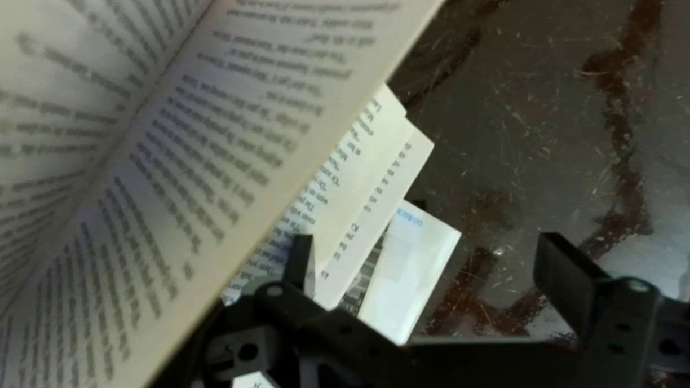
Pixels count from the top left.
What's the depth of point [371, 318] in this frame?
0.189 m

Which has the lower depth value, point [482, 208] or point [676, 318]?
Point [676, 318]

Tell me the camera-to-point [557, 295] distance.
0.143 m

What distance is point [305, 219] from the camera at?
0.153 m

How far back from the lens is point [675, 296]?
0.255 m

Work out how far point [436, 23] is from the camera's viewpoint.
0.199 m

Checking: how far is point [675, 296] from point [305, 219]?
0.249 m

